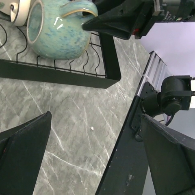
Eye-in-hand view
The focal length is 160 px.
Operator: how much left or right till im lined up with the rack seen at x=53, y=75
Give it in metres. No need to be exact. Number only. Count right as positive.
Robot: -0.08
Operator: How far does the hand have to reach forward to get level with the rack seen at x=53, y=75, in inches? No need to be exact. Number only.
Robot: 5
